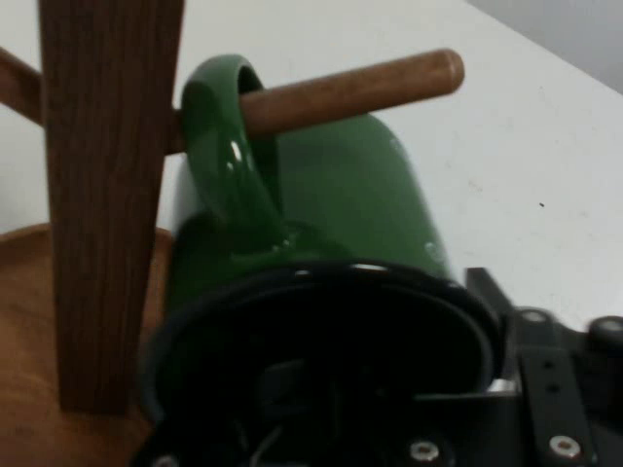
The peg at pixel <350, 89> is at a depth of 11.7 cm.
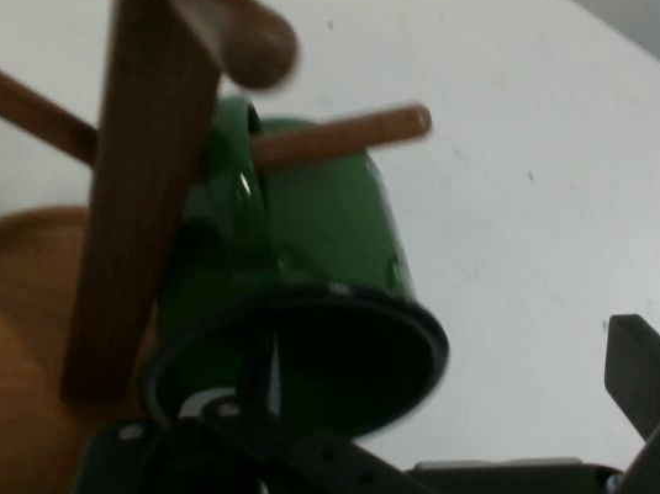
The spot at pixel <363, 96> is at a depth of 44.4 cm.
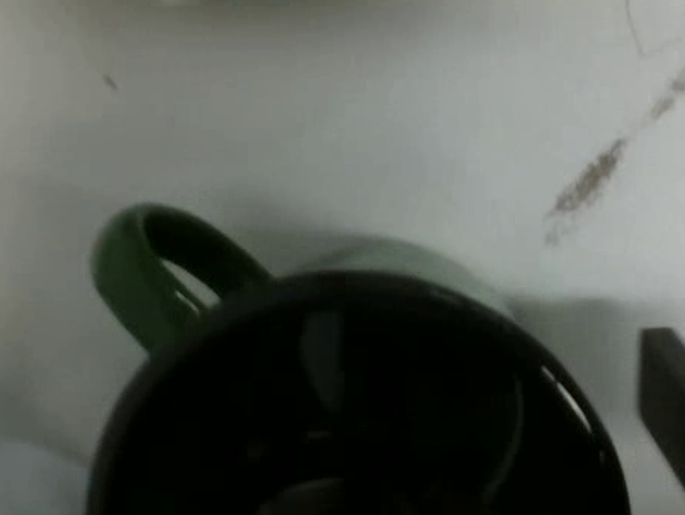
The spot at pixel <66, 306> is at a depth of 23.4 cm.
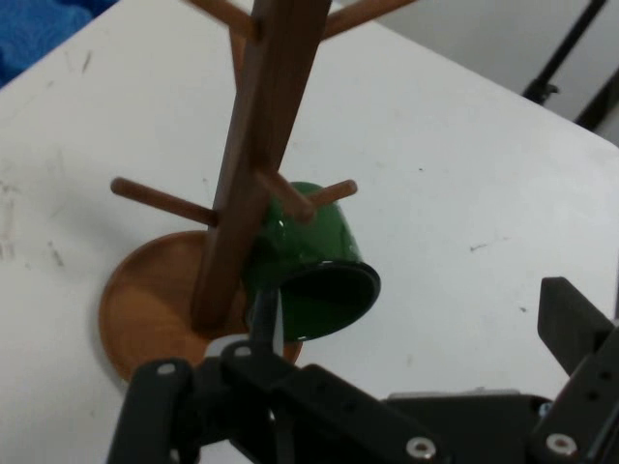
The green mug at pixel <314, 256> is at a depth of 33.6 cm.
